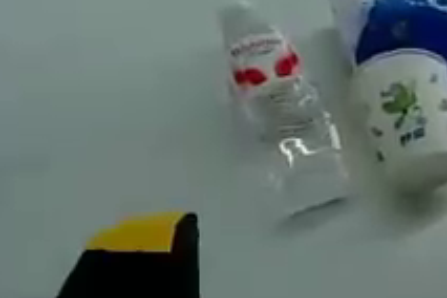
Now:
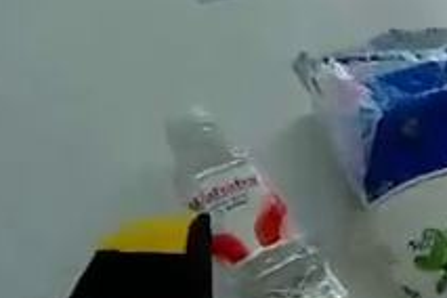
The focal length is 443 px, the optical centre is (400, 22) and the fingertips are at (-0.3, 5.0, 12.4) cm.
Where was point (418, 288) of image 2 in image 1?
[382, 128]
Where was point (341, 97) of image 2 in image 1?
out of view
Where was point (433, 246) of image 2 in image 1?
[396, 95]
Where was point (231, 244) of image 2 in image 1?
[255, 74]
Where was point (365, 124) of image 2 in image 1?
[362, 11]
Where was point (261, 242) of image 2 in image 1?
[277, 74]
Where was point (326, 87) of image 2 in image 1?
out of view
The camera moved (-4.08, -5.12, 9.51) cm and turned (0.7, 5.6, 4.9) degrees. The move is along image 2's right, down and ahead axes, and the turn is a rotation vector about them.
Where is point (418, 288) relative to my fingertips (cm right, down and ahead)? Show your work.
In image 1: (382, 128)
Lens distortion: too large to triangulate
Depth by eye ≈ 17.7 cm
Right of the camera ≈ 0.8 cm
Down from the camera ≈ 12.2 cm
From the fingertips = (right, down, depth) - fingertips = (0.8, 12.2, 17.7) - (-0.3, 5.0, 12.4) = (1.1, 7.2, 5.3) cm
Between the fingers? no
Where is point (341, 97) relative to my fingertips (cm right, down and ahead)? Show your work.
In image 1: out of view, so can't triangulate
Depth by eye ≈ 23.4 cm
Right of the camera = (x - centre x) · depth / focal length = (341 - 400) · 23.4 / 443 = -3.1 cm
Down from the camera = (y - centre y) · depth / focal length = (97 - 22) · 23.4 / 443 = 4.0 cm
From the fingertips = (right, down, depth) - fingertips = (-3.1, 4.0, 23.4) - (-0.3, 5.0, 12.4) = (-2.8, -1.0, 11.0) cm
Between the fingers? no
